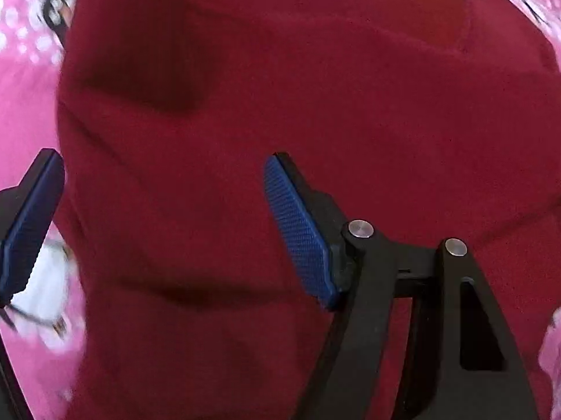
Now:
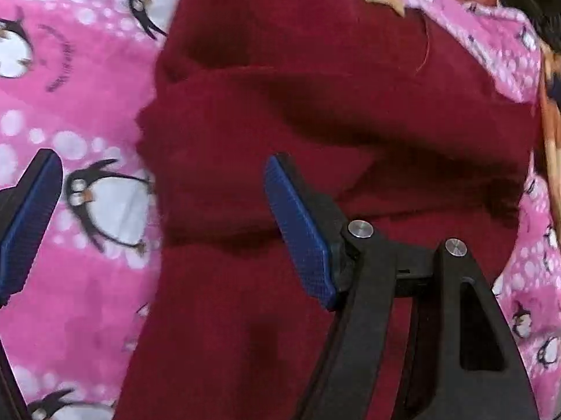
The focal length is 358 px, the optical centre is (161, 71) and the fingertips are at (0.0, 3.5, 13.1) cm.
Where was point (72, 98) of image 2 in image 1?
out of view
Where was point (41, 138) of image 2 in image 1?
out of view
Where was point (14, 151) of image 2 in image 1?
out of view
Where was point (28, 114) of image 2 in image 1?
out of view
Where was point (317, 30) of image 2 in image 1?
[304, 8]
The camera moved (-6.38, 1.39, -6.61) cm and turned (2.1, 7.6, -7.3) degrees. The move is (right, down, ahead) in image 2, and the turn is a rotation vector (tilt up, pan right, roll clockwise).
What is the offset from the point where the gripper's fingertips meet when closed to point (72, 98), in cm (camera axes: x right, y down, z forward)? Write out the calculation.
Match in image 1: out of view, so can't triangulate
Depth by eye: about 20.8 cm
Right of the camera = (x - centre x) * depth / focal length = (72 - 161) * 20.8 / 358 = -5.2 cm
Down from the camera = (y - centre y) * depth / focal length = (98 - 71) * 20.8 / 358 = 1.6 cm
From the fingertips = (right, down, depth) - fingertips = (-5.2, 1.6, 20.8) - (0.0, 3.5, 13.1) = (-5.2, -1.9, 7.7) cm
Between the fingers? no
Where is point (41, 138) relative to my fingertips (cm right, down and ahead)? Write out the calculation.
Match in image 1: out of view, so can't triangulate
Depth by eye: about 18.9 cm
Right of the camera: about -6.7 cm
Down from the camera: about 3.7 cm
From the fingertips = (right, down, depth) - fingertips = (-6.7, 3.7, 18.9) - (0.0, 3.5, 13.1) = (-6.7, 0.2, 5.8) cm
Between the fingers? no
